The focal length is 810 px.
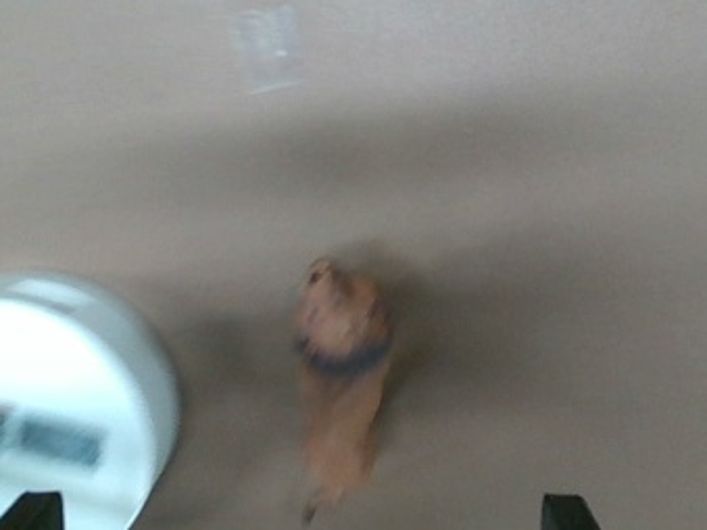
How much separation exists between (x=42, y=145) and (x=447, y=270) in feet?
0.54

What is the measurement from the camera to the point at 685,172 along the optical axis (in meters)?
0.30

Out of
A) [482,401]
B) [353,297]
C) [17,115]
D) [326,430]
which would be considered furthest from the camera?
[482,401]

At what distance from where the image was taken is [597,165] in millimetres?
306

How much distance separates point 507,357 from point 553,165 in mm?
80

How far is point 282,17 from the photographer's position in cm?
29.5

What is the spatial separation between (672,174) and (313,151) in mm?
137

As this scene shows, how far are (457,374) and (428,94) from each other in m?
0.11

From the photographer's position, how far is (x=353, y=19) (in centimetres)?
29.4

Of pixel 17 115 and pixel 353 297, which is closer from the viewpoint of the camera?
pixel 353 297

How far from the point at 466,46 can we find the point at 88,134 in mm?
148

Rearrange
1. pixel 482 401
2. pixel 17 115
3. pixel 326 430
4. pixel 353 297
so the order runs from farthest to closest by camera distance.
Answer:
pixel 482 401
pixel 17 115
pixel 326 430
pixel 353 297

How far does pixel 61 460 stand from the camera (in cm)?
31.8

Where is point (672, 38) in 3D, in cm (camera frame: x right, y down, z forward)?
(11.8, -8.3, 29.1)

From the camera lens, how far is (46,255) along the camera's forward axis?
32.5cm

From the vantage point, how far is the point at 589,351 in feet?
1.07

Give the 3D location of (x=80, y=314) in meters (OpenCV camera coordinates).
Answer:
(-0.103, 0.018, 0.306)

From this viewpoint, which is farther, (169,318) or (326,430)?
(169,318)

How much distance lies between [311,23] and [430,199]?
0.263 ft

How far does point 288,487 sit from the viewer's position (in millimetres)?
350

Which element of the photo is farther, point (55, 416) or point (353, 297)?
point (55, 416)

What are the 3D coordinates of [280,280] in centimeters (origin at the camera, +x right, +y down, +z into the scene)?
(-2.9, 0.6, 32.5)

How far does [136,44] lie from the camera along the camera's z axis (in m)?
0.30
